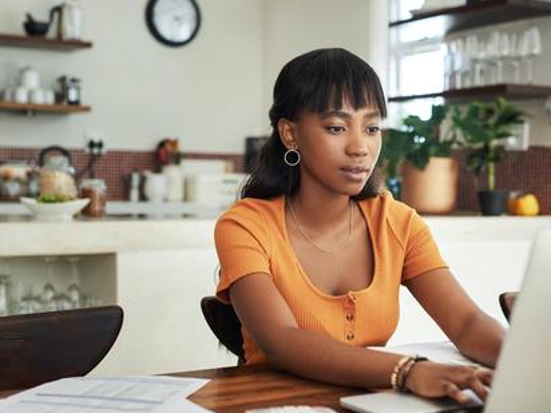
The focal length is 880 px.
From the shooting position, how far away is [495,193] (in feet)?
12.6

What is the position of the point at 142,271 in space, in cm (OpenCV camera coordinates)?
(-45, 22, 296)

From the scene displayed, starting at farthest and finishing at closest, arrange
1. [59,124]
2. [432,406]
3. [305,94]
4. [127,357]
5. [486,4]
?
1. [59,124]
2. [486,4]
3. [127,357]
4. [305,94]
5. [432,406]

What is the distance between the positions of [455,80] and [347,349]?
9.94 feet

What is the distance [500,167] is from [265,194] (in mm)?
2687

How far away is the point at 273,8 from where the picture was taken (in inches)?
253

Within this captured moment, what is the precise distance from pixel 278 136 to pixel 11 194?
3.94 metres

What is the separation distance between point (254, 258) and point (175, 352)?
1529mm

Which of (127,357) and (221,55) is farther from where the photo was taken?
(221,55)

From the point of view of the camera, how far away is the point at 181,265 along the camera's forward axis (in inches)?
119

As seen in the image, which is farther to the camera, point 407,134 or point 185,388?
point 407,134

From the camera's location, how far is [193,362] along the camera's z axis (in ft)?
9.98

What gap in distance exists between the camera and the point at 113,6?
5960 mm

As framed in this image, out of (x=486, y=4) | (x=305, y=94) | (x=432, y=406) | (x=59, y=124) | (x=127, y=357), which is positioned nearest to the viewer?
(x=432, y=406)

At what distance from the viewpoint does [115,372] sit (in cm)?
288

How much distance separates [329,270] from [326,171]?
0.20m

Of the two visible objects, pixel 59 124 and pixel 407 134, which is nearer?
pixel 407 134

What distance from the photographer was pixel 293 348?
1.37 m

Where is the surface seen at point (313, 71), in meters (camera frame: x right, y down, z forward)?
(0.07, -0.24, 1.59)

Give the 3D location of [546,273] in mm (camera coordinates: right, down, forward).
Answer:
(263, 65, 855)

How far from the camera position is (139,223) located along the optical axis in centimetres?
296

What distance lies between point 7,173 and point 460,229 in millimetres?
2969

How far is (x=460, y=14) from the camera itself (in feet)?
13.0
